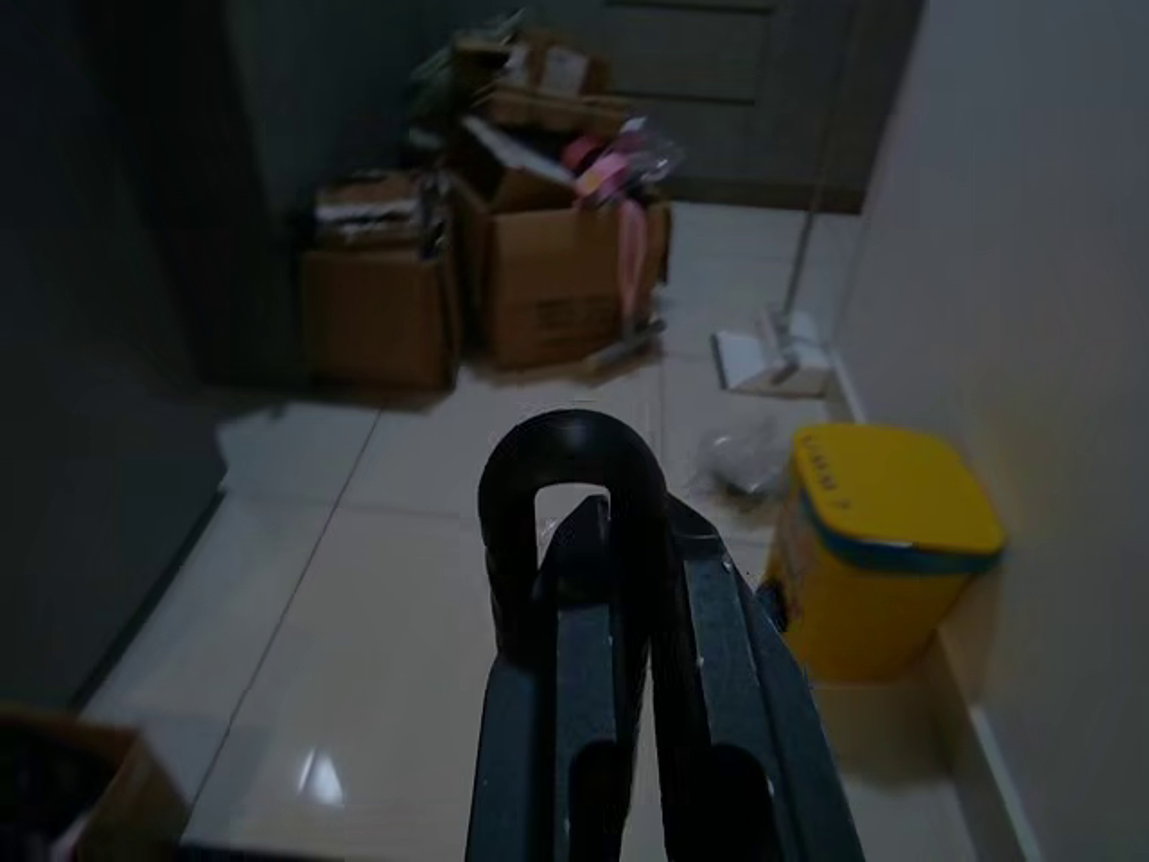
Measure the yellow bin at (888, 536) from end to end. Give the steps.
Actual span ≈ 32.7 cm
Edge pixels: (859, 681), (911, 431)
Apparent span = sqrt((911 - 859)^2 + (681 - 431)^2) = 255 px
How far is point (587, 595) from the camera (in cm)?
7.8
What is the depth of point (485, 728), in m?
0.071
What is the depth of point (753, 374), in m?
1.397
